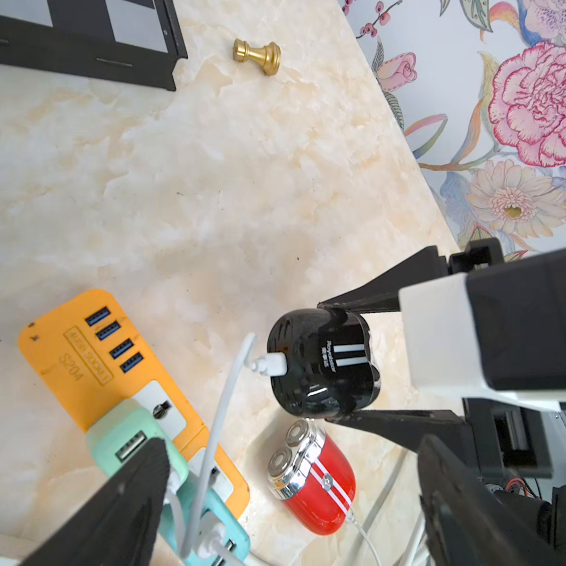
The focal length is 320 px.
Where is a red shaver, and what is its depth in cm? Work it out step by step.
Location: (312, 484)
Edges: (285, 505), (341, 452)
Apparent size = sqrt((341 - 285)**2 + (505 - 452)**2) = 77 px
True size ~ 5.5 cm
Distance from the camera = focal length * true size / apparent size = 320 * 5.5 / 77 = 22.9 cm
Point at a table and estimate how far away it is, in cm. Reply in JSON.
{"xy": [92, 171], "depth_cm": 22.9}
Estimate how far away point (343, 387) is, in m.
0.16
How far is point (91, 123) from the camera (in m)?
0.24
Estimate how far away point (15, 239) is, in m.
0.20
